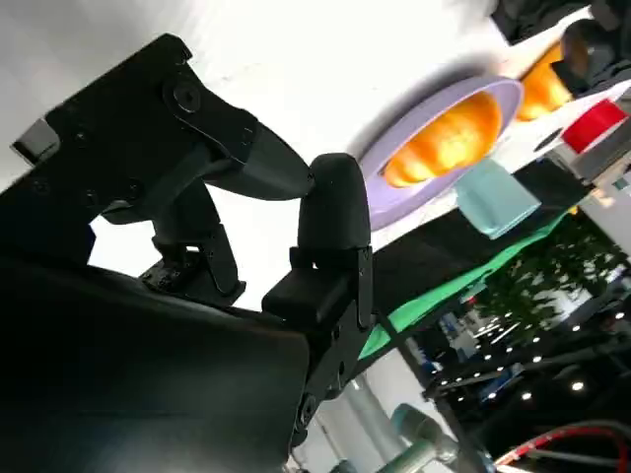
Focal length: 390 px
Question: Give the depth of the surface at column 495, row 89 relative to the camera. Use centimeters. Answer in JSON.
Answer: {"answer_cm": 31.2}

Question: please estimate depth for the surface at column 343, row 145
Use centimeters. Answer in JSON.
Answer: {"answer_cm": 28.7}

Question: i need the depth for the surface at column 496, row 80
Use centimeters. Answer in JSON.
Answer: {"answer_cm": 28.2}

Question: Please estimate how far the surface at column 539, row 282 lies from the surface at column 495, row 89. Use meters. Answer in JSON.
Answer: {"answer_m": 4.861}

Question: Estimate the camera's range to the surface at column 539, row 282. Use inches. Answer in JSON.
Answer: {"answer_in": 175.6}

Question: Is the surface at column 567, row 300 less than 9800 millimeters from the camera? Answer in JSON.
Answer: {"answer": true}

